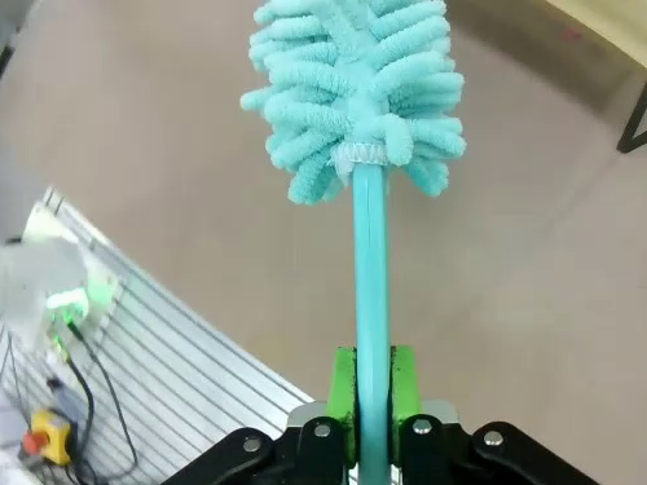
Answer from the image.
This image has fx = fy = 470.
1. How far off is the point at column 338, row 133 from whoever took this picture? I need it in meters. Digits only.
0.131
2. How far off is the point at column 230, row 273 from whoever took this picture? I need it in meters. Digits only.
0.522
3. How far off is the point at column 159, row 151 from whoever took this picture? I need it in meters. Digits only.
0.553
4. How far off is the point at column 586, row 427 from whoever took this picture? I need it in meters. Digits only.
0.398
